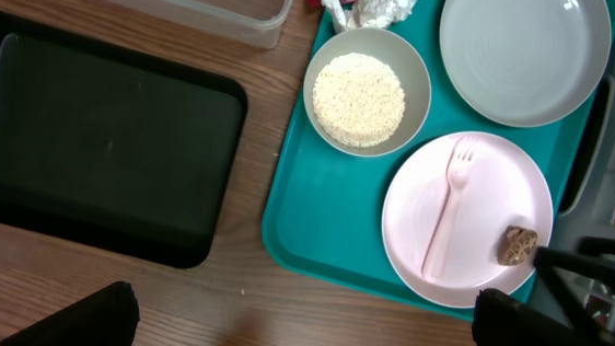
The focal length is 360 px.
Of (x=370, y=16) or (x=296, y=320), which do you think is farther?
(x=296, y=320)

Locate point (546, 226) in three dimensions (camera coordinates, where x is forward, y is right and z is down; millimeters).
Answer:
(378, 256, 57)

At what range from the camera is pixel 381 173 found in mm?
380

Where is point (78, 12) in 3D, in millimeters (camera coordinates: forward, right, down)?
(357, -232, -162)

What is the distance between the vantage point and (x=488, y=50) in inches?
14.93

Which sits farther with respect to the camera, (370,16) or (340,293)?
(340,293)

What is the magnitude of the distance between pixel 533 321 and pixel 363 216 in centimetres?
30.8

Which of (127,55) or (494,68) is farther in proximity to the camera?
(494,68)

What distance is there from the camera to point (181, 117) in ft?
1.197

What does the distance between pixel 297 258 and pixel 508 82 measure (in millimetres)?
295

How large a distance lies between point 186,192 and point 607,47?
465 mm

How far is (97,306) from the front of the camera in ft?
0.256

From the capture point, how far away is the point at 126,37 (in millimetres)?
361

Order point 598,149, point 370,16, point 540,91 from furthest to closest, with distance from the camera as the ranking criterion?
1. point 540,91
2. point 598,149
3. point 370,16

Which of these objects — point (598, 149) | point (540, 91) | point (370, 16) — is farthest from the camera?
point (540, 91)

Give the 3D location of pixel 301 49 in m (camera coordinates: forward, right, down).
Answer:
(0.373, -0.006, -0.129)

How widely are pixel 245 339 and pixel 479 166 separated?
0.315 metres

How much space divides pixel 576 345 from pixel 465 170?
1.126ft

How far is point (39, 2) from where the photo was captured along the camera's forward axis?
13.95 inches

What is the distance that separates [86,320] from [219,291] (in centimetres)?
32.4

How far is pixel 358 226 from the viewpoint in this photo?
381 mm

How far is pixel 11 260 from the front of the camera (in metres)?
0.364

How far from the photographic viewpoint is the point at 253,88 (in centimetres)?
37.1
